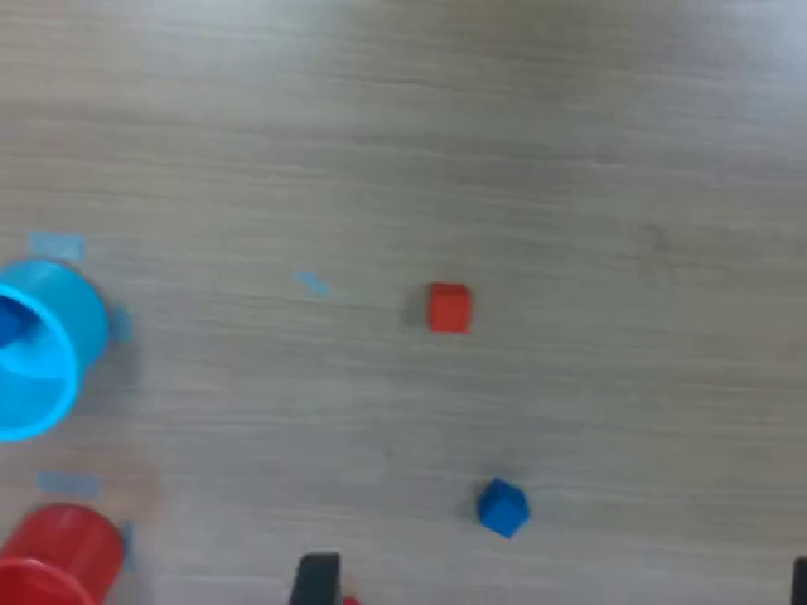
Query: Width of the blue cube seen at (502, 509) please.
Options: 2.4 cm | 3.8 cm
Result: 3.8 cm
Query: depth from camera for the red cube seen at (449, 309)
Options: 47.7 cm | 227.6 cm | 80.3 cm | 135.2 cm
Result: 47.7 cm
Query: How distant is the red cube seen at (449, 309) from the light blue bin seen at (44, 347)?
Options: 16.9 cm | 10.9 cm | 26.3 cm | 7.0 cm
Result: 26.3 cm
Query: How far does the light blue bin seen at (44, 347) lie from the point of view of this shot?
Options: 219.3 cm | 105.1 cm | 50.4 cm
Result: 50.4 cm
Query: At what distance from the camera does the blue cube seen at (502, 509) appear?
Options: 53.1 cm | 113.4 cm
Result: 53.1 cm
